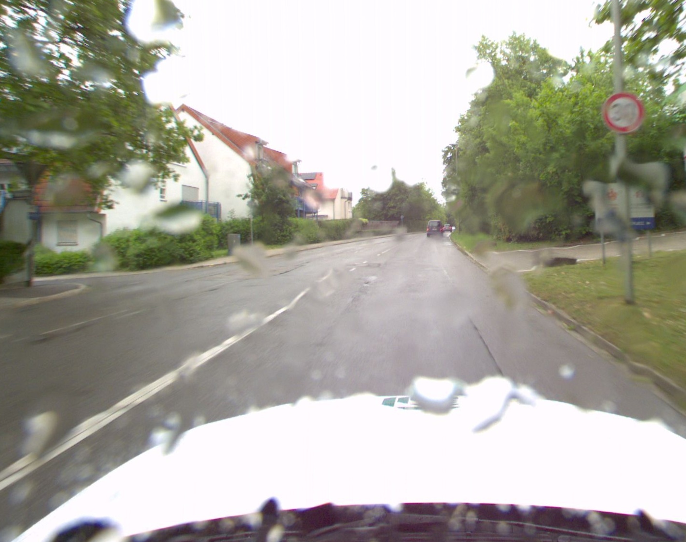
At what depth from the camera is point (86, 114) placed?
1076cm

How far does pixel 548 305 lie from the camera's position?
766 centimetres

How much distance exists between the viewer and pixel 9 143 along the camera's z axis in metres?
10.7

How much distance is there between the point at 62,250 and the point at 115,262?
5.56m

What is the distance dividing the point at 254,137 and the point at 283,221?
9.06 m

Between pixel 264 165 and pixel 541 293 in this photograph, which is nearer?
pixel 541 293

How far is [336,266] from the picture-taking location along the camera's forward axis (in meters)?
16.5

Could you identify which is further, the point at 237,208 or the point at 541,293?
the point at 237,208

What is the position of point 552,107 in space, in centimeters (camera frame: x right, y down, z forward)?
(314, -240, 641)

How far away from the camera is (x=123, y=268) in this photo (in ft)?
84.1

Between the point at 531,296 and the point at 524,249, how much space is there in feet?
39.7

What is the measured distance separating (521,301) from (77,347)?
692 centimetres

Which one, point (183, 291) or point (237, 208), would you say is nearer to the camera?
point (183, 291)

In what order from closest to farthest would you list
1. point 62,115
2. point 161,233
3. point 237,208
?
point 62,115
point 161,233
point 237,208

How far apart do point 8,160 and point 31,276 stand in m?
3.20

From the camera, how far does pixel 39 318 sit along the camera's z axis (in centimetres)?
925

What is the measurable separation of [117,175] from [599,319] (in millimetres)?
13205

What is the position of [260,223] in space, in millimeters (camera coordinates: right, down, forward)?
(-5643, -3465, 34516)

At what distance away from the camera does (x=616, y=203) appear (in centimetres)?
1111

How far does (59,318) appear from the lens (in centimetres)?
930

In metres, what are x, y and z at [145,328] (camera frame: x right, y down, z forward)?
(-2.80, 0.78, 7.49)

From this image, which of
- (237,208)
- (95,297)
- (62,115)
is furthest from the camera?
(237,208)

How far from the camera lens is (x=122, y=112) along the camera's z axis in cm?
1306
